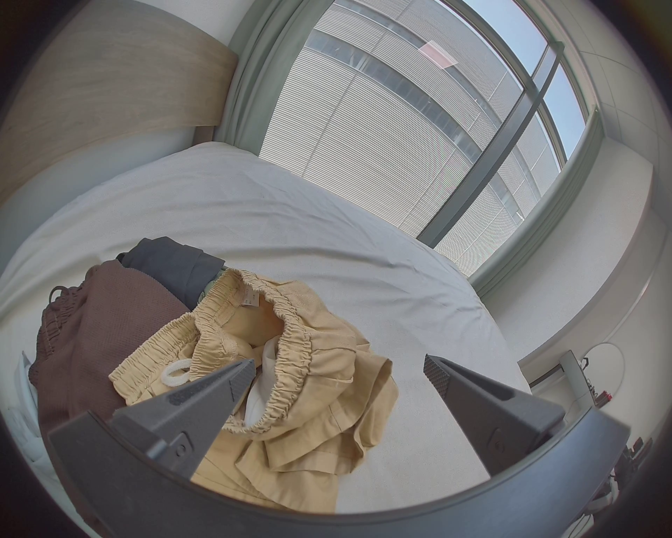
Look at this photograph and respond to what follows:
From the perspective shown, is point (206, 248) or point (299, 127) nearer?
point (206, 248)

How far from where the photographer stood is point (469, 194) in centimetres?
107.2

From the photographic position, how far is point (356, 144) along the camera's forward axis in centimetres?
96.9

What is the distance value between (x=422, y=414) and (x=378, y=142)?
49.93 inches

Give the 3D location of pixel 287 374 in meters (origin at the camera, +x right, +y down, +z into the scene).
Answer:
(-0.036, 0.078, 0.122)

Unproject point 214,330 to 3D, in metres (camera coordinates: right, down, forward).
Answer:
(-0.118, 0.059, 0.153)

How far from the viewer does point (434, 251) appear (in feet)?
4.148

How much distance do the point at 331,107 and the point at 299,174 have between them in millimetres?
445

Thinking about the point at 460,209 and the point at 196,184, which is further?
the point at 460,209

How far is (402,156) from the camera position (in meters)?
1.023

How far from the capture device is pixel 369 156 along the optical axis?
1020 millimetres

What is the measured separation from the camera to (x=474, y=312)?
0.803 m

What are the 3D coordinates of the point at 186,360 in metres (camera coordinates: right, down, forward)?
(-0.135, 0.082, 0.125)

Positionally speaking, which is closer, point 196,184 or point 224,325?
point 224,325

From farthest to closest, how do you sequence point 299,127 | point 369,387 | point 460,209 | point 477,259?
1. point 477,259
2. point 460,209
3. point 299,127
4. point 369,387

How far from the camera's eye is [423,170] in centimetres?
108.6

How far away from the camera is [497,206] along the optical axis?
3.767 feet

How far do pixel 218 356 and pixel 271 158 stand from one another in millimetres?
1151

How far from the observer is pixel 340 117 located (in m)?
0.857

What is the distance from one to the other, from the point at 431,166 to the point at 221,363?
144.1 centimetres

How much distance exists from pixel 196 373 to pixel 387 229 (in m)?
1.030

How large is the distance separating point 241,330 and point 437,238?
1.452 m

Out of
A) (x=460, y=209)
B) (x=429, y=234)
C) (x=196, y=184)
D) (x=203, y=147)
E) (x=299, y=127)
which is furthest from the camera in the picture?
(x=429, y=234)
